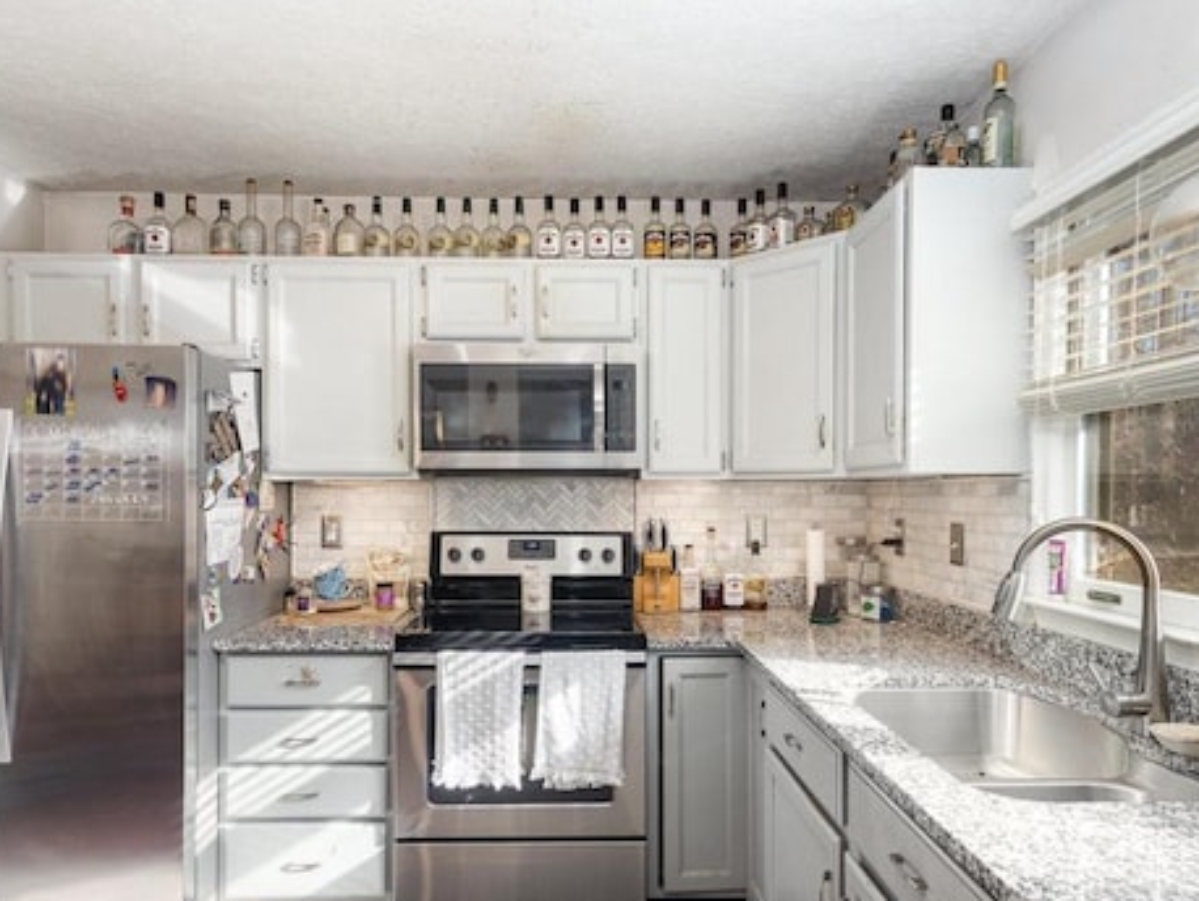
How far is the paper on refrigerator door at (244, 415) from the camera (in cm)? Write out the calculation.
Opposite edges: (244, 369), (246, 452)
Real size ~ 28.0 cm
Size in the image = sqrt((246 - 244)**2 + (452 - 369)**2) = 83 px
Focal length ~ 860 px
Depth = focal length * real size / size in the image = 860 * 28.0 / 83 = 290.1 cm
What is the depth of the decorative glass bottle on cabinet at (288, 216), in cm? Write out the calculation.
Opposite edges: (287, 179), (287, 255)
Real size ~ 27.6 cm
Size in the image = 255 - 179 = 76 px
Depth = focal length * real size / size in the image = 860 * 27.6 / 76 = 312.3 cm
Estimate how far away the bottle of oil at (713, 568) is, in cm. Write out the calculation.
Opposite edges: (709, 525), (713, 610)
Real size ~ 32.6 cm
Size in the image = sqrt((713 - 709)**2 + (610 - 525)**2) = 85 px
Depth = focal length * real size / size in the image = 860 * 32.6 / 85 = 329.8 cm
